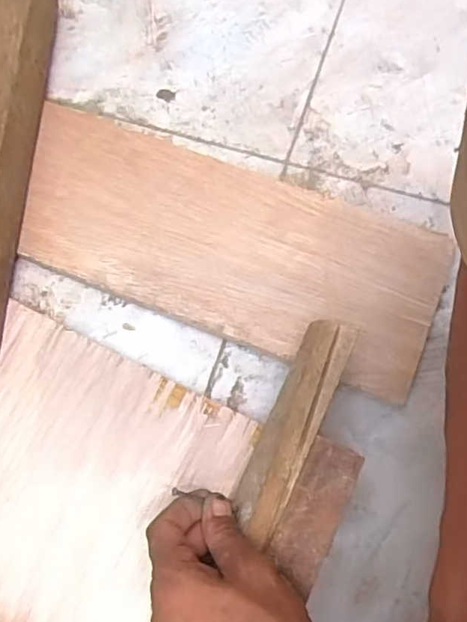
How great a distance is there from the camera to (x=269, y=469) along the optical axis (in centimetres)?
38.0

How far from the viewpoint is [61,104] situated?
53.8 centimetres

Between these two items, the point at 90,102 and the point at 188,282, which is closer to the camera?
the point at 188,282

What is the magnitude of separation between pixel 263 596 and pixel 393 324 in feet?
0.795

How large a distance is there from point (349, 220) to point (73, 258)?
0.235 m

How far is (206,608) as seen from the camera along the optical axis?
0.297 metres

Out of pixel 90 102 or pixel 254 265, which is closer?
pixel 254 265

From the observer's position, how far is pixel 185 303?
0.474 meters

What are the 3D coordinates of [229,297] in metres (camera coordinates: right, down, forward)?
(-0.004, -0.010, 0.475)

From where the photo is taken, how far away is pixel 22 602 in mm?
404

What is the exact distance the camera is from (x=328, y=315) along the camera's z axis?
0.471m

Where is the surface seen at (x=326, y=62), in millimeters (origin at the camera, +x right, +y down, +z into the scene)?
(88, -235, 563)

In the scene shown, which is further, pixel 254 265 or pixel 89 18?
pixel 89 18

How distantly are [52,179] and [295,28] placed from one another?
11.09 inches

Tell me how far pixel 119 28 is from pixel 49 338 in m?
0.318

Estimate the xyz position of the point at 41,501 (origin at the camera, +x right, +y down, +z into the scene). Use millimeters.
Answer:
(-144, 143, 428)

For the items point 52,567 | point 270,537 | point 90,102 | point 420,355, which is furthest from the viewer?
point 90,102

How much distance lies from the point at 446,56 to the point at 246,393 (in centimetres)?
37.8

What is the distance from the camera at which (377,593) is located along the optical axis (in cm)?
41.4

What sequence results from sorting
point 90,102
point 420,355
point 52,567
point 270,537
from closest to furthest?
point 270,537
point 52,567
point 420,355
point 90,102

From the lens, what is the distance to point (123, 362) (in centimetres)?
45.7

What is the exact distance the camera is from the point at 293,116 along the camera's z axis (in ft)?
1.800

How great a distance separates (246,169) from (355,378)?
20.7 cm
